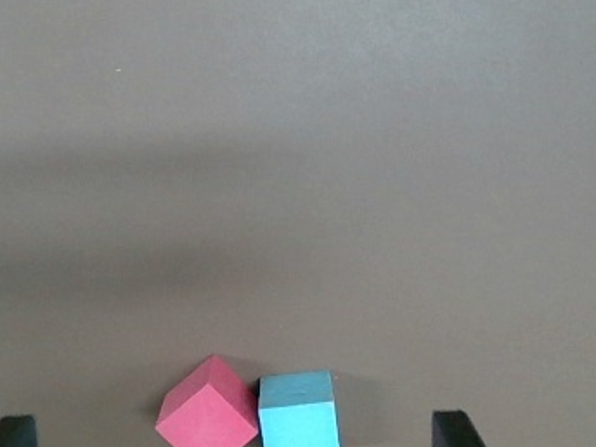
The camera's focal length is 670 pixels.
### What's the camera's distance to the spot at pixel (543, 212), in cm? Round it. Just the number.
57

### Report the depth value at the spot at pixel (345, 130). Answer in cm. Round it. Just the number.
55

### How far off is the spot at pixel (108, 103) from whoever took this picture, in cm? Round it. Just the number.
54

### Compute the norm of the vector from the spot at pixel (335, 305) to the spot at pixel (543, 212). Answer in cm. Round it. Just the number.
19

